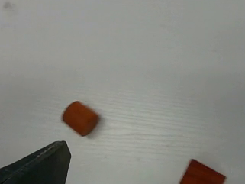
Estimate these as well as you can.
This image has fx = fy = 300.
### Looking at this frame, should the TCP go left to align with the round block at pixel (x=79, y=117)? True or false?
true

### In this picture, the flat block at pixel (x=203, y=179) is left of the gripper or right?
right

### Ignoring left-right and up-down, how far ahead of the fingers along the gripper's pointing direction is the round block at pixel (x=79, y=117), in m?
roughly 0.118 metres

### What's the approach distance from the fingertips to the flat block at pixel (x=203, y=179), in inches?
roughly 2.3 inches

